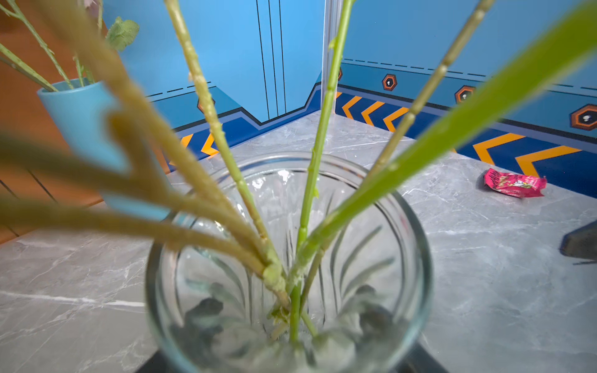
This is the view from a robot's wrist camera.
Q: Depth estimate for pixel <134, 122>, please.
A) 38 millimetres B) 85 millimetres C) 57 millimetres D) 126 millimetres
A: C
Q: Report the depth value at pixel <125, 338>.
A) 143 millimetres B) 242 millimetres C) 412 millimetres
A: B
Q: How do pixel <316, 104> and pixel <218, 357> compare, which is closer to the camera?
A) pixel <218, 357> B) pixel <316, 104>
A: A
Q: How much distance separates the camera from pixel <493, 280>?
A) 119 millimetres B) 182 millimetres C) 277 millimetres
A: C
